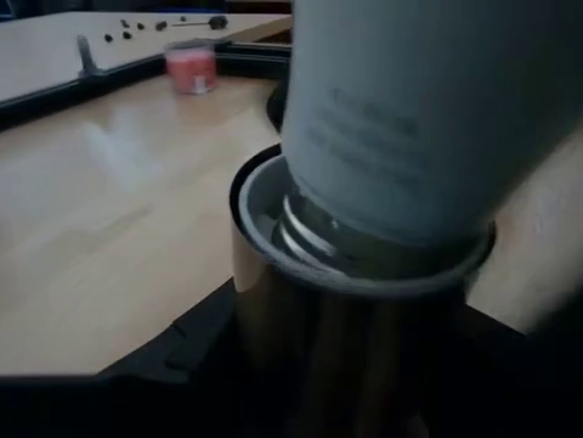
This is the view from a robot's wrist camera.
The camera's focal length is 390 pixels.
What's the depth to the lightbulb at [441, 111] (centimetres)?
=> 4.6
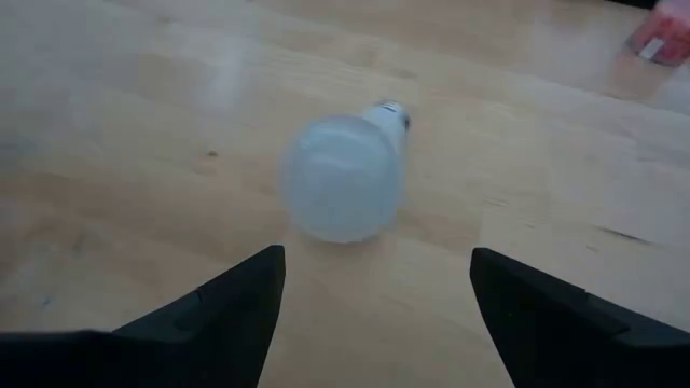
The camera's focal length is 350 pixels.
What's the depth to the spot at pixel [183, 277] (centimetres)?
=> 16.7
